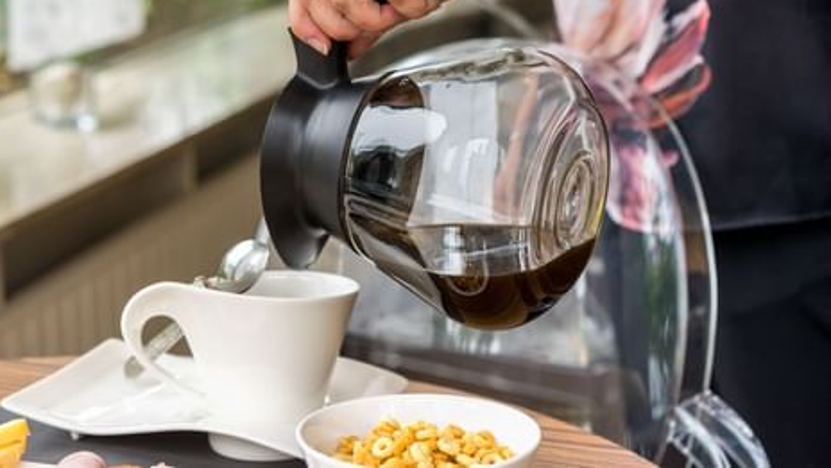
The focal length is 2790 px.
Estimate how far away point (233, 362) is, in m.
1.699
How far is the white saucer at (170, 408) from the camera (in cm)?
178.0
